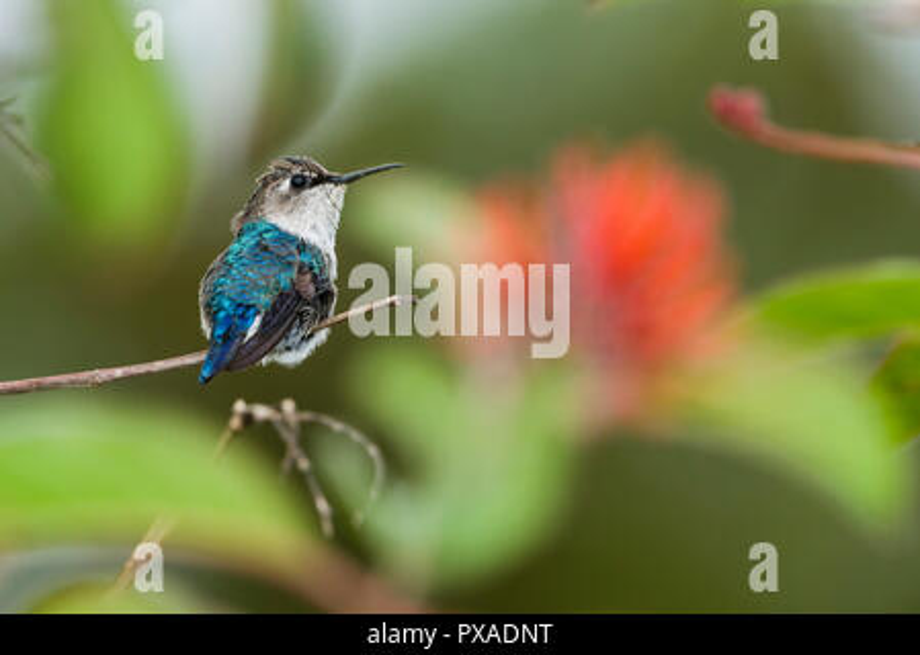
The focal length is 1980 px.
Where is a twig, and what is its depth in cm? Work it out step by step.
Position in the image: (291, 453)
Endpoints: (111, 588), (351, 426)
Span in the image = sqrt((351 - 111)^2 + (588 - 426)^2) = 290 px
Physical span ≈ 4.5 cm
Depth = focal length * physical span / span in the image = 1980 * 4.5 / 290 = 30.7 cm
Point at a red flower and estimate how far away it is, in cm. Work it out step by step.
Position in the image: (621, 258)
Endpoints: (554, 158), (691, 357)
Span in the image = sqrt((691 - 554)^2 + (357 - 158)^2) = 242 px
Physical span ≈ 4.8 cm
Depth = focal length * physical span / span in the image = 1980 * 4.8 / 242 = 39.3 cm
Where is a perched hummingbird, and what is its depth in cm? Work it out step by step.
Position in the image: (275, 269)
Endpoints: (203, 383), (320, 166)
Span in the image = sqrt((320 - 203)^2 + (383 - 166)^2) = 247 px
Physical span ≈ 4.6 cm
Depth = focal length * physical span / span in the image = 1980 * 4.6 / 247 = 36.9 cm
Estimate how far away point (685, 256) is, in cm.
37.6
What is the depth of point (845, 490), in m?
0.345
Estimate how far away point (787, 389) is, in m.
0.394
